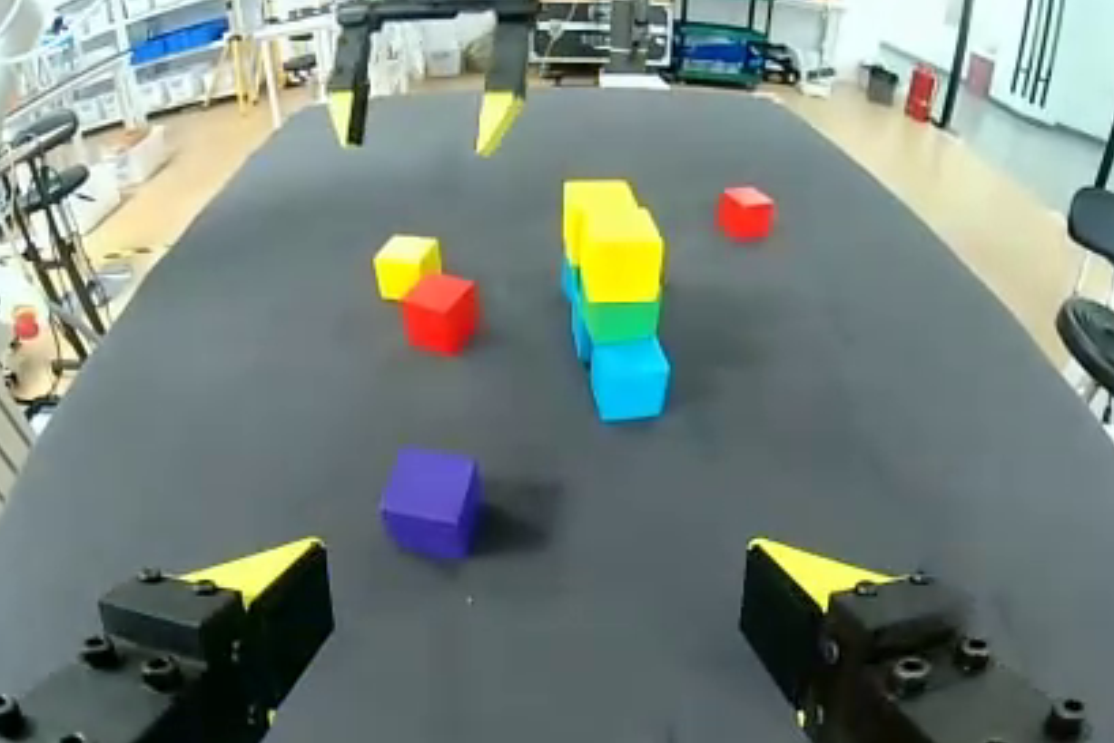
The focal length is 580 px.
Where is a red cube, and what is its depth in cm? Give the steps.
Location: (439, 311)
Endpoints: (439, 276), (439, 352)
Apparent size = 352 - 276 = 76 px
Real size: about 4.1 cm
Distance = focal length * real size / apparent size = 580 * 4.1 / 76 = 31.3 cm
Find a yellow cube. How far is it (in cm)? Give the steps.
Location: (622, 238)
Endpoints: (622, 210), (622, 300)
Apparent size = 300 - 210 = 90 px
Real size: about 3.8 cm
Distance = focal length * real size / apparent size = 580 * 3.8 / 90 = 24.5 cm
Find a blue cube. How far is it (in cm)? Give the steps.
Location: (633, 368)
Endpoints: (591, 386), (670, 375)
Apparent size = sqrt((670 - 591)^2 + (386 - 375)^2) = 80 px
Real size: about 3.6 cm
Distance = focal length * real size / apparent size = 580 * 3.6 / 80 = 26.1 cm
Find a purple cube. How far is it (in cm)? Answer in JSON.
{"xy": [434, 488], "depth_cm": 20.3}
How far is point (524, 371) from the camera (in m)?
0.30
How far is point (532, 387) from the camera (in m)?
0.29
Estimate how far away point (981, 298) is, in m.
0.37
